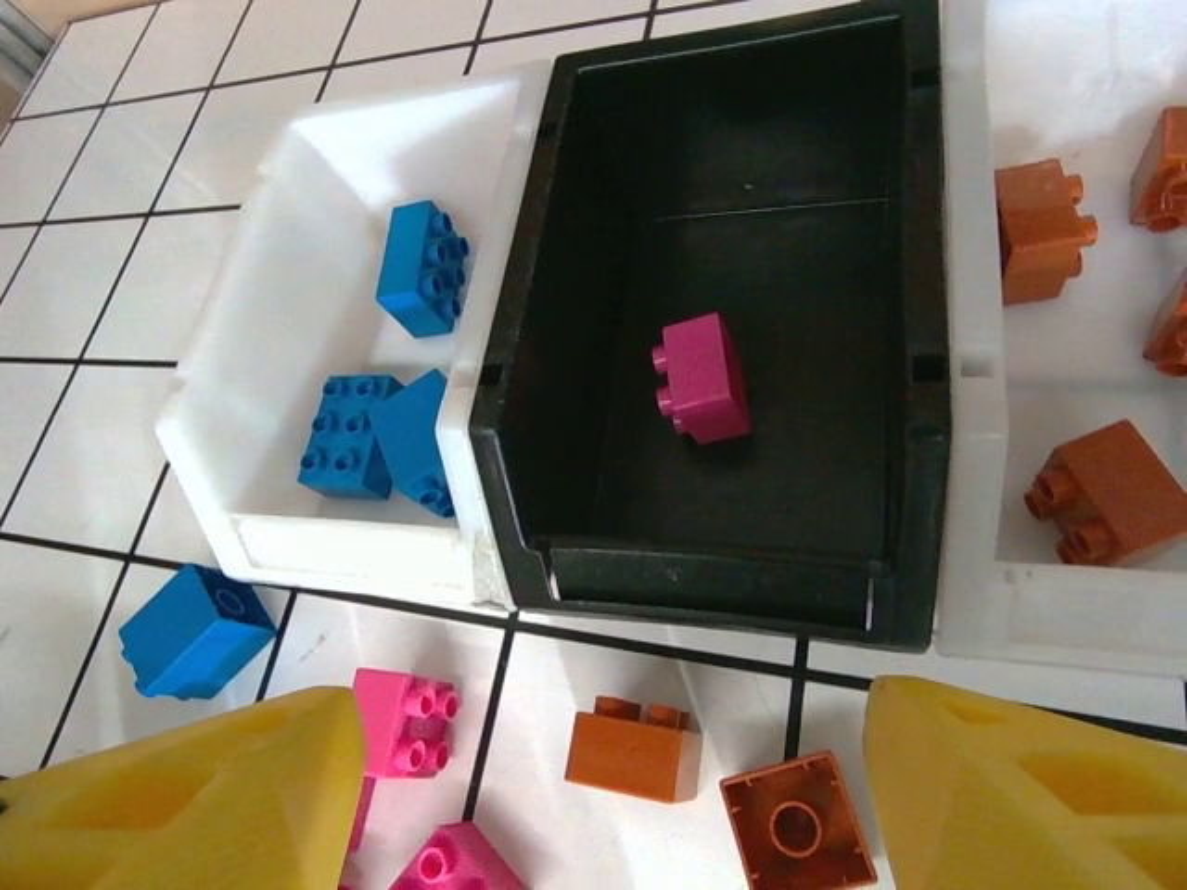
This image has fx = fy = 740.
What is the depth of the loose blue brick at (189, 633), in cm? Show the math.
Real size: about 4.3 cm
Endpoints: (153, 597), (232, 676)
Apparent size = sqrt((232 - 153)^2 + (676 - 597)^2) = 112 px
Distance from the camera = focal length * real size / apparent size = 740 * 4.3 / 112 = 28.4 cm
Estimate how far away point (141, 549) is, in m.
0.335
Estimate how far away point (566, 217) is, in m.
0.236
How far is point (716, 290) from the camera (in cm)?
28.0
